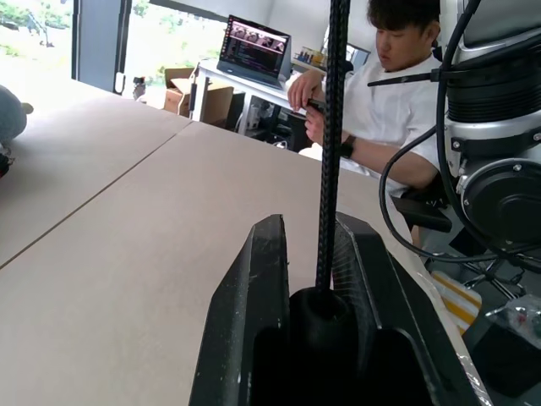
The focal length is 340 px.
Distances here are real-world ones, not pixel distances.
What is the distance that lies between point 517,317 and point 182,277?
1.317 meters

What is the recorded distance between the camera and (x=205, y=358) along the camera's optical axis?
0.187ft

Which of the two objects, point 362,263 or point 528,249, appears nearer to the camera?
point 362,263

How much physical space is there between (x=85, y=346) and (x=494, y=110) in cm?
29.8

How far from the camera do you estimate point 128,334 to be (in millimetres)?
213

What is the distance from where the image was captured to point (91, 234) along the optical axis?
28.4 cm

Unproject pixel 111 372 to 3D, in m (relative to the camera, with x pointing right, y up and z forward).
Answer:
(-0.092, -0.097, 0.190)

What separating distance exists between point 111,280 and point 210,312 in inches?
8.42

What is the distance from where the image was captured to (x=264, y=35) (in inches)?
58.05

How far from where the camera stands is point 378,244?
0.244 feet

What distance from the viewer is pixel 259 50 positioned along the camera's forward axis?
1.494 metres

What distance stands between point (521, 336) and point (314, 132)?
3.184 ft

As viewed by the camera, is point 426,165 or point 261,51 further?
point 261,51

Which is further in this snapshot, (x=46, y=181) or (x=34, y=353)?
(x=46, y=181)

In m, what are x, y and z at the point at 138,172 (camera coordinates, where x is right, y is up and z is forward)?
(-0.162, 0.039, 0.405)

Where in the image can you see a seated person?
(380, 93)

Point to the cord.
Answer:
(330, 144)

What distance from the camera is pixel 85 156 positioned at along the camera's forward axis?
0.405 meters

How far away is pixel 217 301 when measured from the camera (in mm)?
67
